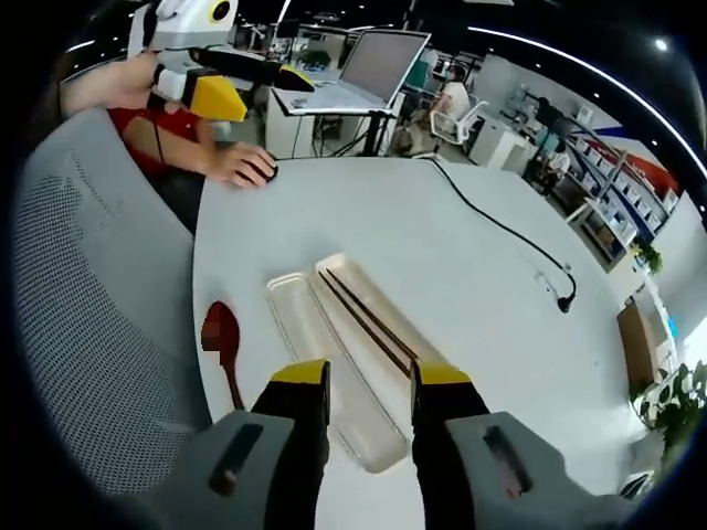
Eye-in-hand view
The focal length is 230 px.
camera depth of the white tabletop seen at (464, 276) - 35 centimetres
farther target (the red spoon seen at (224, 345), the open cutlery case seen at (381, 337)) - The open cutlery case
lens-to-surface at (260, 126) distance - 244 centimetres
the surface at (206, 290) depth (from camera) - 24 centimetres
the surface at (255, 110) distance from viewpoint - 283 centimetres
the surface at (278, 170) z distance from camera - 44 centimetres
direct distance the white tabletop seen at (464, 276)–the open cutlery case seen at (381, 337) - 18 centimetres
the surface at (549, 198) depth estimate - 345 centimetres
